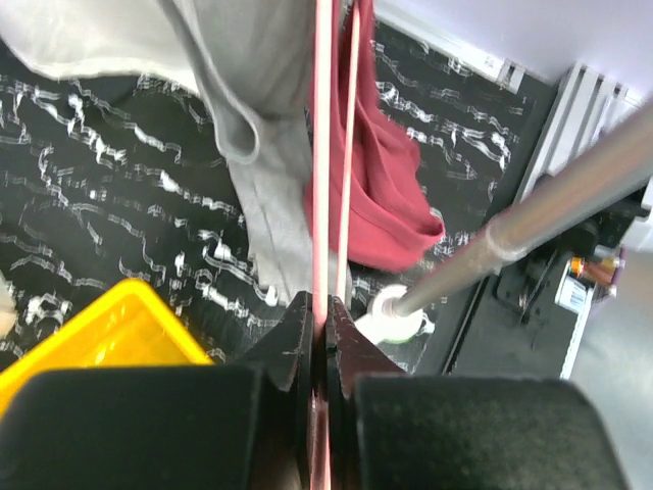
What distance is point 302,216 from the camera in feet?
1.512

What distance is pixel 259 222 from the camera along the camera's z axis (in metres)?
0.459

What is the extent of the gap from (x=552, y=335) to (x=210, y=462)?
0.523 m

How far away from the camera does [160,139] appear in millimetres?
490

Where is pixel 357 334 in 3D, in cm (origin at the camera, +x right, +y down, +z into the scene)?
(0.8, 2.2, 10.2)

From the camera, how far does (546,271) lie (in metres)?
0.476

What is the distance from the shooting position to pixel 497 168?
0.537 metres

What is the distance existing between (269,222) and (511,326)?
30.9cm

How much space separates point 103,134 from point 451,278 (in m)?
0.446

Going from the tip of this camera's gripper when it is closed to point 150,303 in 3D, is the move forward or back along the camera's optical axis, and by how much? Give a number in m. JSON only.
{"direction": "forward", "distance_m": 0.220}

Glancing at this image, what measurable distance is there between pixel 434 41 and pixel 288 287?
0.434m

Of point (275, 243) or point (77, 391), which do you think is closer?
point (77, 391)

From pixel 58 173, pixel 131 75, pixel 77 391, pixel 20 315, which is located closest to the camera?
pixel 77 391

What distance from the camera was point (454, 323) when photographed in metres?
0.469

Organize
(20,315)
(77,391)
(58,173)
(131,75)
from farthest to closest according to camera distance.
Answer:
(131,75) → (58,173) → (20,315) → (77,391)

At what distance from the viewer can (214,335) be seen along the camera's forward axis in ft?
1.403

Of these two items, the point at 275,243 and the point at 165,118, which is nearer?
the point at 275,243

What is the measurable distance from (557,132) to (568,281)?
0.222 metres

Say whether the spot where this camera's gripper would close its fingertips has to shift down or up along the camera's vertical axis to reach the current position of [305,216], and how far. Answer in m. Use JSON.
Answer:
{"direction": "up", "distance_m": 0.056}

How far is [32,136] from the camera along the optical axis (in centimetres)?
47.1

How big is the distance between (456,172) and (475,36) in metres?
0.269

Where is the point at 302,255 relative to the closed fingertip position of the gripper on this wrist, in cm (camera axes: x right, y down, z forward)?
(-2.7, -1.1, 30.2)

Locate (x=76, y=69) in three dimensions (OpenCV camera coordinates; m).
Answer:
(-0.298, -0.212, 0.465)

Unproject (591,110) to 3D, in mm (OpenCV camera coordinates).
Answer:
(394, -206, 588)

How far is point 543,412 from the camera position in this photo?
3.2 centimetres

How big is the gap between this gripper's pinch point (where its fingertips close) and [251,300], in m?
0.308
